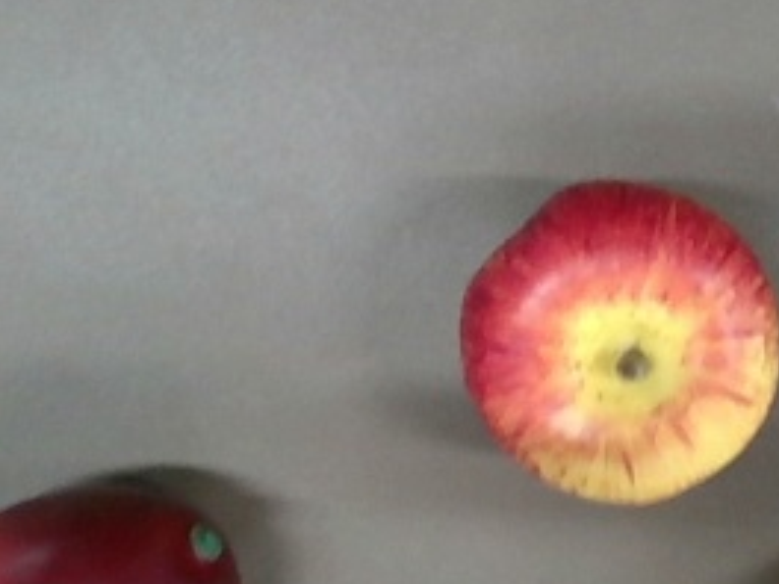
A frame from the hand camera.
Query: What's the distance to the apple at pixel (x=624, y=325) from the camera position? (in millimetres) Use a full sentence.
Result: The image puts the apple at pixel (x=624, y=325) at a depth of 245 mm.
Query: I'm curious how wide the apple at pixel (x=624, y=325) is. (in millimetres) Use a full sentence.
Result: The true width of the apple at pixel (x=624, y=325) is 67 mm.
